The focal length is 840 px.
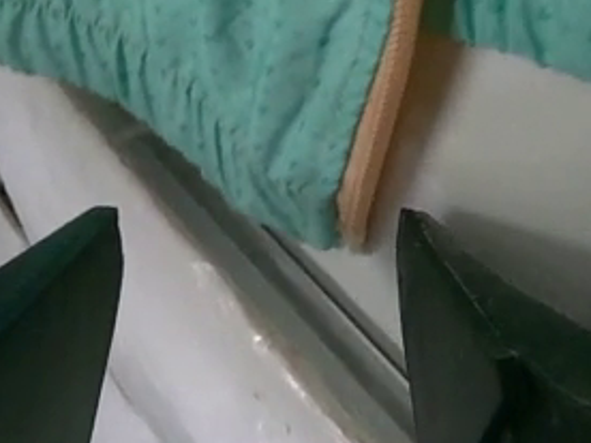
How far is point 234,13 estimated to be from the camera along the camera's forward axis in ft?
0.522

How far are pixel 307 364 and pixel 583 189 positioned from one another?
0.105m

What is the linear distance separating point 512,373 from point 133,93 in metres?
0.147

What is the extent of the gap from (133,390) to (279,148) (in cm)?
21.3

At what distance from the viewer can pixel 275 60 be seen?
15.4 centimetres

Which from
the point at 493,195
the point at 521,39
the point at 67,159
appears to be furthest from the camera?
the point at 67,159

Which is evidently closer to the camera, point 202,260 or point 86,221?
point 86,221

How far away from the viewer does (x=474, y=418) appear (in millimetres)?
90

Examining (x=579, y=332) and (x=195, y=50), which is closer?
(x=579, y=332)

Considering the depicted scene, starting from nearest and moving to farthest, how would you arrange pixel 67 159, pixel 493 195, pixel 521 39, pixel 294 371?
1. pixel 521 39
2. pixel 493 195
3. pixel 294 371
4. pixel 67 159

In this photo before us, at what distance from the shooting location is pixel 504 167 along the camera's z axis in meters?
0.134

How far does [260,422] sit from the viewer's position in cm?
24.8

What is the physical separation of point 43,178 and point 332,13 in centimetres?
22.0

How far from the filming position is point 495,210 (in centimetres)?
13.9

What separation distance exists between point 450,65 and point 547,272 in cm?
3.6

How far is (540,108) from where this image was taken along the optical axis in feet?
0.402

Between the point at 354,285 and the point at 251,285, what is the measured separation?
45 mm

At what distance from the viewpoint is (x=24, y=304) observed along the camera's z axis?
98 mm

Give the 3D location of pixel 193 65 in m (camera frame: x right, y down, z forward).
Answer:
(-0.022, -0.034, 0.181)

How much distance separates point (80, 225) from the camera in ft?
0.440

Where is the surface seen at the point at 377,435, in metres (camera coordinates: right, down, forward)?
(0.019, 0.048, 0.198)

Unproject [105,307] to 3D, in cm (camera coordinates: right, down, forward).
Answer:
(-3.1, 1.4, 13.8)

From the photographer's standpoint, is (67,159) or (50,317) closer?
(50,317)
